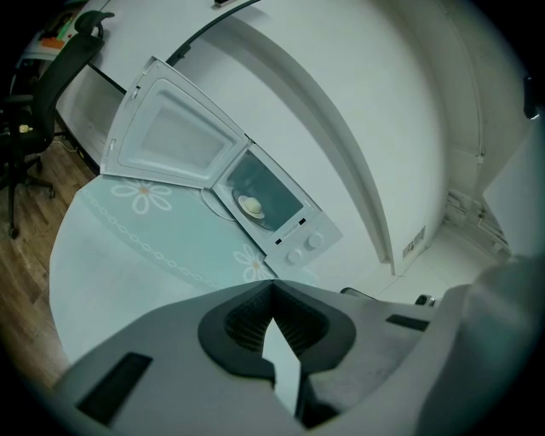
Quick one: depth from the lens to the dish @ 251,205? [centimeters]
approx. 48.7 cm
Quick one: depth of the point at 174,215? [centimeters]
approx. 27.5 cm
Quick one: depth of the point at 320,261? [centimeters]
approx. 133.3 cm
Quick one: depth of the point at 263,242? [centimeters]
approx. 44.4 cm
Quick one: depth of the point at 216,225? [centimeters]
approx. 38.4 cm
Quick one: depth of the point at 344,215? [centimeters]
approx. 107.4 cm
